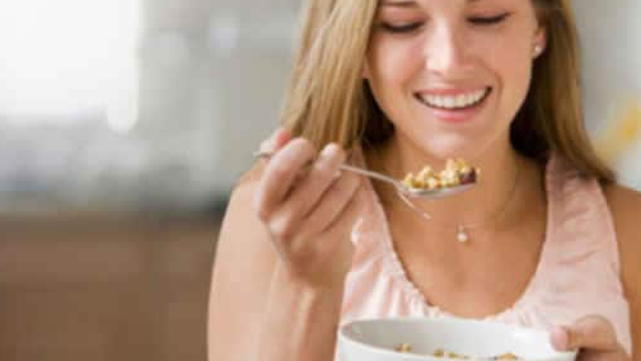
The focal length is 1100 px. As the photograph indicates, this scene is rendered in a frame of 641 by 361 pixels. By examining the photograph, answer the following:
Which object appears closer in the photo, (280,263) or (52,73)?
(280,263)

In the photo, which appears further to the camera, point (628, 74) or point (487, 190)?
point (628, 74)

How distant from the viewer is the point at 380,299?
1.36m

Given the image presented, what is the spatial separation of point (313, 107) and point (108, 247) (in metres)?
2.45

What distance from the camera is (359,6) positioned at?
4.04 feet

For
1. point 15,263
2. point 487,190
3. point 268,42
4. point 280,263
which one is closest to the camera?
point 280,263

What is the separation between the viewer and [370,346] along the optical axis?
3.33ft

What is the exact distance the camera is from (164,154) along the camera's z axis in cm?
430

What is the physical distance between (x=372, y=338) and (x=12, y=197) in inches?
115

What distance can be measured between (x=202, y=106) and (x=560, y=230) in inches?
119

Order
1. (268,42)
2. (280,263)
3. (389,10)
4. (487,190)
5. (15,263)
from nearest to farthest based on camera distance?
(280,263) < (389,10) < (487,190) < (15,263) < (268,42)

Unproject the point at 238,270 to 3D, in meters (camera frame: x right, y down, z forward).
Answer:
(-0.10, 0.10, 1.28)

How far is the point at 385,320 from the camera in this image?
111cm

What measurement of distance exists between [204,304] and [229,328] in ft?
8.06

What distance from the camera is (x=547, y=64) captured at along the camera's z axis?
4.65 ft

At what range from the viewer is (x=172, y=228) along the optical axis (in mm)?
3692

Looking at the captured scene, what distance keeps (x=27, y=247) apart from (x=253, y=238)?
8.22 feet

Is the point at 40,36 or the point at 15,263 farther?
the point at 40,36

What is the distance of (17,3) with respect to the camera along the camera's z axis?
170 inches

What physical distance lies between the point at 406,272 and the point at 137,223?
7.80 feet

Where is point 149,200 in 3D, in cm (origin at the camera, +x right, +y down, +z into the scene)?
(-58, 7, 371)

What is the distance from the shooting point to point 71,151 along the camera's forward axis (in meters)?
4.26

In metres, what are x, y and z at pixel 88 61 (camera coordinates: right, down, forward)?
(-0.93, -0.48, 4.42)
